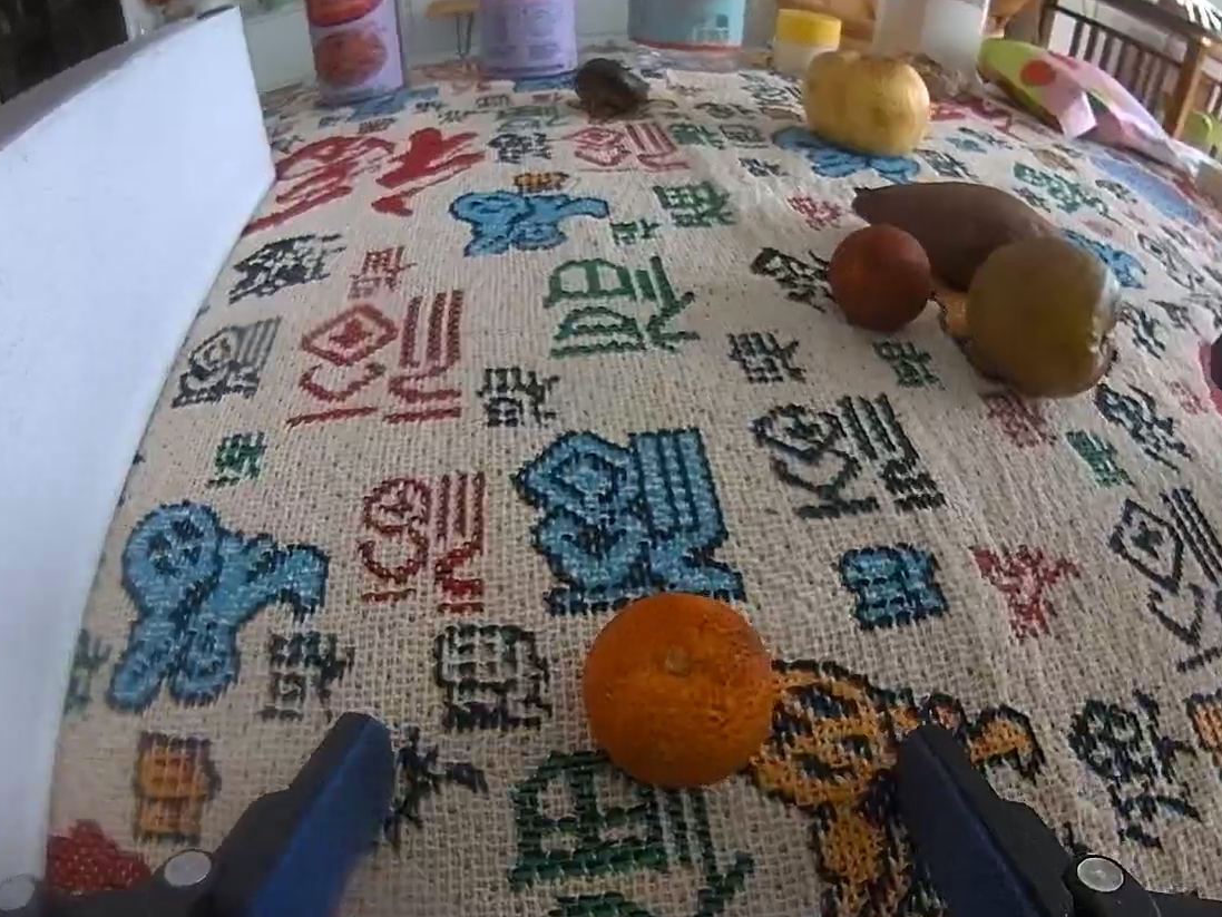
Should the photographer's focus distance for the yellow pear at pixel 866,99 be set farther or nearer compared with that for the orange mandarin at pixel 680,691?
farther
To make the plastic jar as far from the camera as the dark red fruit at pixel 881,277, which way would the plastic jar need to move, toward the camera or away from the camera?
toward the camera
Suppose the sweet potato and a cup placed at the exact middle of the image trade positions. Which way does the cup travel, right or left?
right
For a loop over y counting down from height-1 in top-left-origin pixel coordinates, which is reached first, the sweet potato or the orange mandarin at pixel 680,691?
the orange mandarin
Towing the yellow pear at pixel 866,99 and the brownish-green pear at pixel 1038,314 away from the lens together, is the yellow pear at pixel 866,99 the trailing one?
no
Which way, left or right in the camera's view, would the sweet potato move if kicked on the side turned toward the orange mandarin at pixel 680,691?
right
